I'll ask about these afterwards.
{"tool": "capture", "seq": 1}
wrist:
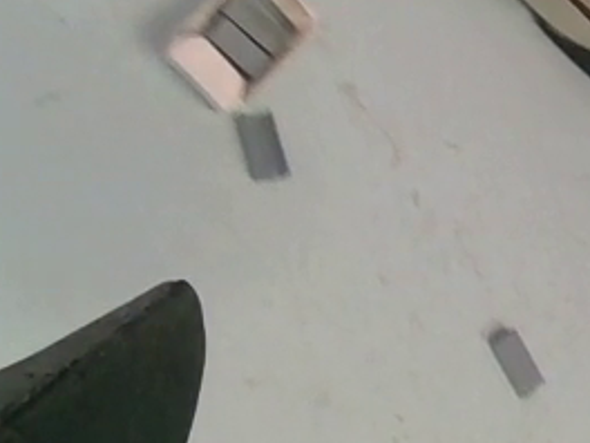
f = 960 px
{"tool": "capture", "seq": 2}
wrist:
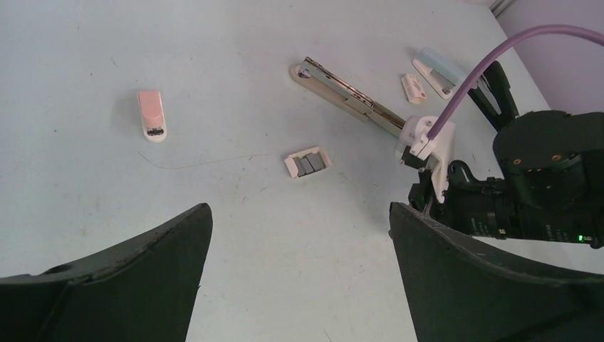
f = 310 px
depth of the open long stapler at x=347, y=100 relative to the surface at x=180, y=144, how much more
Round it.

Approx. 10 cm

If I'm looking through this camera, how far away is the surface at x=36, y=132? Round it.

Approx. 35 cm

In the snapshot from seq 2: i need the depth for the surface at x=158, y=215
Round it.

Approx. 36 cm

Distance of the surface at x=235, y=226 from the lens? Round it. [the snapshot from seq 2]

Approx. 38 cm

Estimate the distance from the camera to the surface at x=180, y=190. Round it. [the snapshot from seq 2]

Approx. 37 cm

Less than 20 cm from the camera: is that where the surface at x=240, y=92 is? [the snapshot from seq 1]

No

